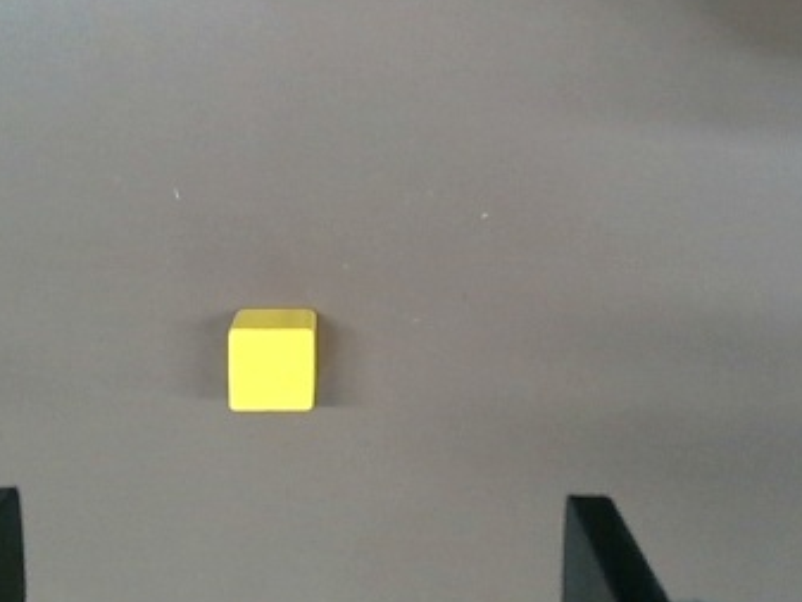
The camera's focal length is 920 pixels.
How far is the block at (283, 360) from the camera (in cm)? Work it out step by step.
Real size ≈ 5.2 cm
Endpoints: (227, 360), (317, 360)
Size in the image = 317 − 227 = 90 px
Depth = focal length × real size ÷ size in the image = 920 × 5.2 ÷ 90 = 53.2 cm
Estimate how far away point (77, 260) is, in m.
0.581
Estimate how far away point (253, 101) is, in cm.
56.7
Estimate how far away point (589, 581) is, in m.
0.131
